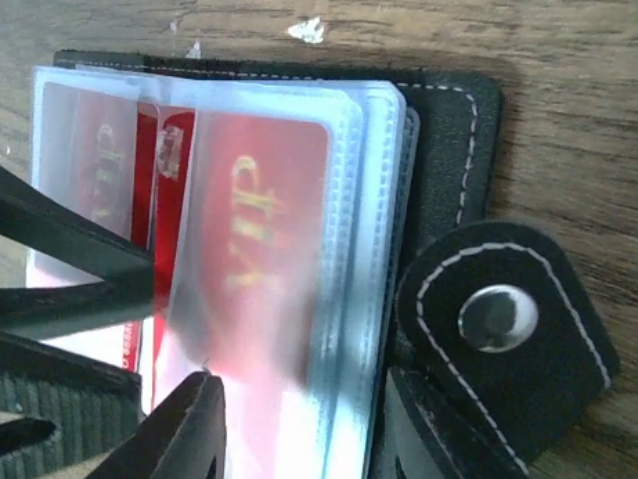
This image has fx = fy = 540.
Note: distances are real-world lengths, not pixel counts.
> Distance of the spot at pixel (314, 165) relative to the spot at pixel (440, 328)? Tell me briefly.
Close to 4 cm.
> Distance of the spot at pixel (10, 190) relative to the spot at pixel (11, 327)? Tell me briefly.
Close to 4 cm.
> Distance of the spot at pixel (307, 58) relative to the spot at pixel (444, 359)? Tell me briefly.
Close to 7 cm.
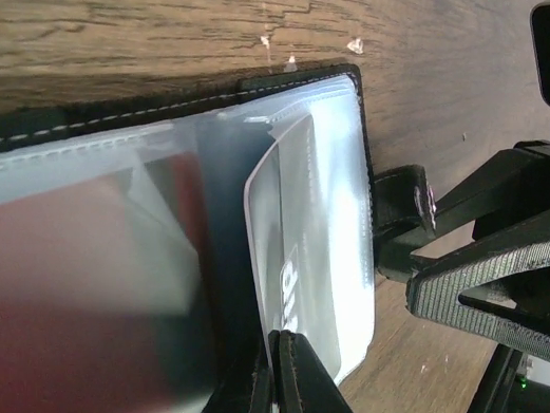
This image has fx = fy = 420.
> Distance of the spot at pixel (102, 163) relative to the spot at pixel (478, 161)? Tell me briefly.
Close to 27 cm.
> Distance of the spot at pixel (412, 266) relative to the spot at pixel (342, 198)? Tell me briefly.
Close to 5 cm.
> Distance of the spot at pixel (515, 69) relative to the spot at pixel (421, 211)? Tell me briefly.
Close to 28 cm.
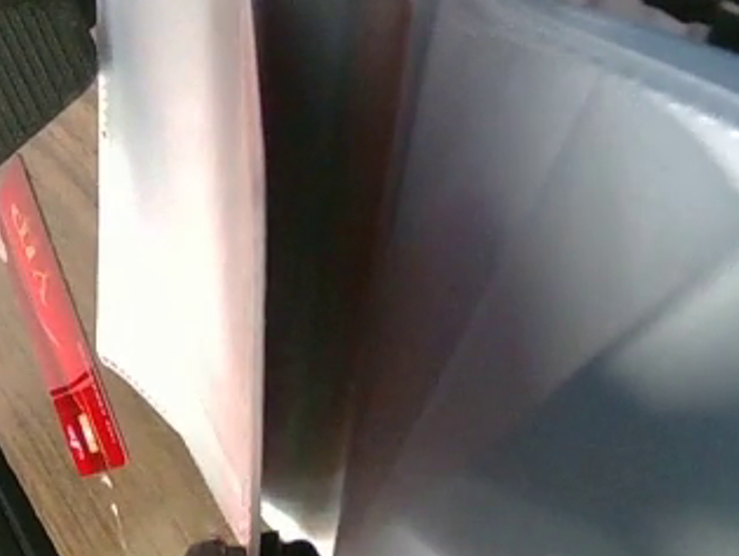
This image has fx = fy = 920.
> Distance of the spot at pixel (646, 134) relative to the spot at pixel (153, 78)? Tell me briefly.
Close to 7 cm.
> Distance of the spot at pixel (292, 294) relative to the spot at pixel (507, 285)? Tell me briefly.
Close to 4 cm.
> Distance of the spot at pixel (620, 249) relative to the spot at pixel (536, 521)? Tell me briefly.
Close to 3 cm.
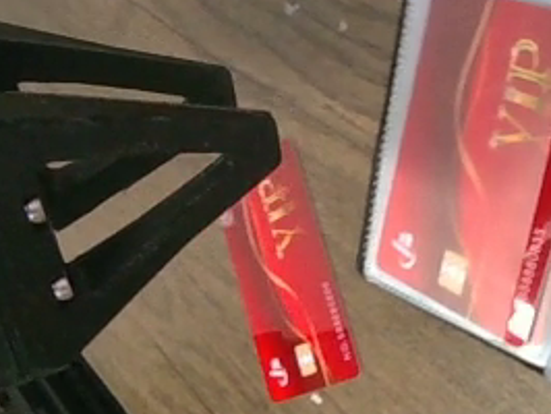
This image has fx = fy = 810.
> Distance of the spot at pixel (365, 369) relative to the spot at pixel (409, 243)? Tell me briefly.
Close to 6 cm.
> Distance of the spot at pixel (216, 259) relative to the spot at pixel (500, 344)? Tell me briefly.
Close to 15 cm.
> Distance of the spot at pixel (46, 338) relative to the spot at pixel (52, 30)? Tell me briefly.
Close to 28 cm.
